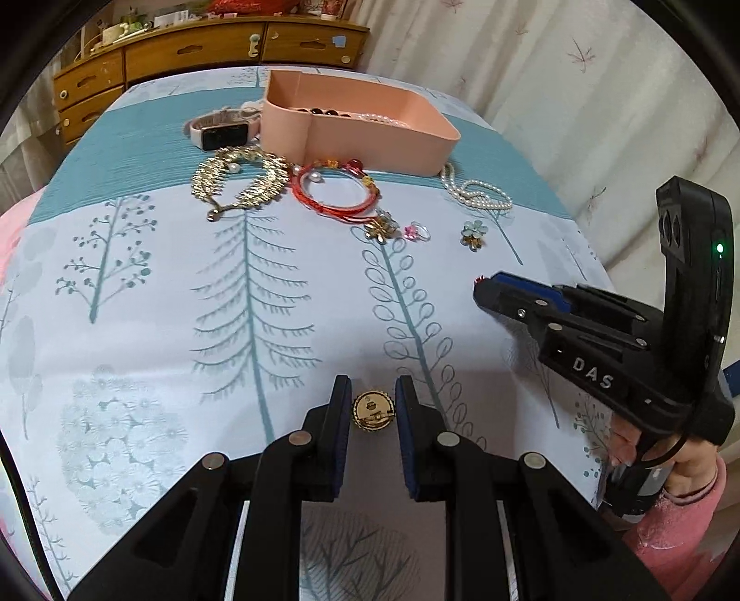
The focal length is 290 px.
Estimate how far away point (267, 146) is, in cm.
18.1
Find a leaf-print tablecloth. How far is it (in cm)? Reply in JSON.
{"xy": [138, 323], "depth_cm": 11.2}
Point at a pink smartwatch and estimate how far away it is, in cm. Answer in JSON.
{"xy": [222, 131], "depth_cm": 17.2}
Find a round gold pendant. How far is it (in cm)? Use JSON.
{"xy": [373, 411], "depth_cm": 11.8}
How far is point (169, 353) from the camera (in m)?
0.11
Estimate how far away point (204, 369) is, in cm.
11.5
